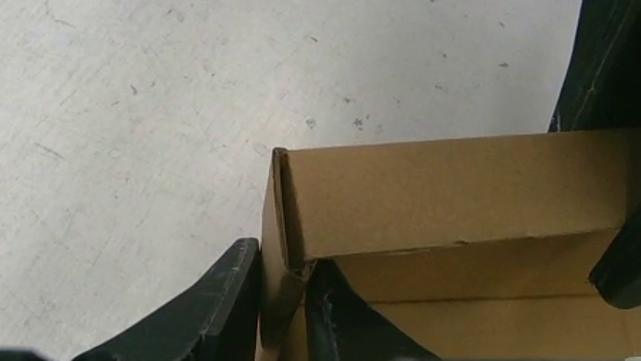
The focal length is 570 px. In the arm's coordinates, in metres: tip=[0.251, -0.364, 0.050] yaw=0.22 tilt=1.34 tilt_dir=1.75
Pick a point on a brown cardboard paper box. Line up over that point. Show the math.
Brown cardboard paper box: at (472, 241)
Where the gripper would land: (281, 256)
Offset right in the image ≈ 0.031 m
Offset up in the image ≈ -0.011 m (measured parallel to the ground, though from here the point appears above the landing spot)
Image right, in the arm's axes = (cos(yaw), sin(yaw)) = (cos(0.22), sin(0.22)) = (0.976, 0.218)
Image up, in the arm's axes = (-sin(yaw), cos(yaw)) = (-0.218, 0.976)
Move = offset right · image right + offset up · image up = 0.031 · (0.976, 0.218) + (-0.011) · (-0.218, 0.976) = (0.033, -0.004) m
Goal = tip + move = (0.251, -0.364) + (0.033, -0.004) = (0.284, -0.368) m
Length of the move = √(0.033² + (-0.004)²) = 0.033 m
Already lined up (within 0.02 m)? 0.033 ≥ 0.02, so no
